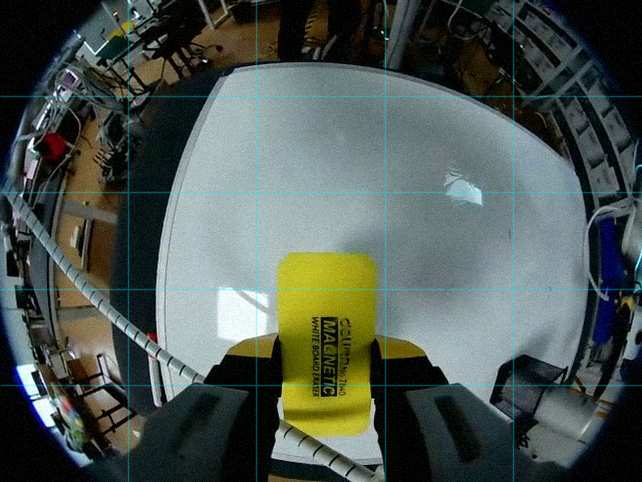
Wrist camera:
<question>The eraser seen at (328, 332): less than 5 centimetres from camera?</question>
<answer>no</answer>
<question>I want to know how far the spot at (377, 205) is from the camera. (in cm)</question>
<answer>That's 21.0 centimetres.</answer>
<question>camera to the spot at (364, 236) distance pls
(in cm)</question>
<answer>Approximately 20.7 centimetres.</answer>
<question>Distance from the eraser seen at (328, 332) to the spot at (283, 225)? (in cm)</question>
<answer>The distance is about 14.0 centimetres.</answer>
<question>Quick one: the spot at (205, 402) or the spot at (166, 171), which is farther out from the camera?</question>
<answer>I think the spot at (166, 171).</answer>
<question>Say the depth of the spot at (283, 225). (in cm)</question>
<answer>That's 20.8 centimetres.</answer>
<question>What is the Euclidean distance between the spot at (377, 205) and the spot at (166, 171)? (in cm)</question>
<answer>The distance is about 28.5 centimetres.</answer>
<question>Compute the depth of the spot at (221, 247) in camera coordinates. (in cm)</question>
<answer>Roughly 20.6 centimetres from the viewpoint.</answer>
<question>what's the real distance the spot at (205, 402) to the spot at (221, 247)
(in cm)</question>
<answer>Best guess: 18.6 centimetres.</answer>
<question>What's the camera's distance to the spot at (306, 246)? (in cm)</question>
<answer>20.6 centimetres from the camera.</answer>
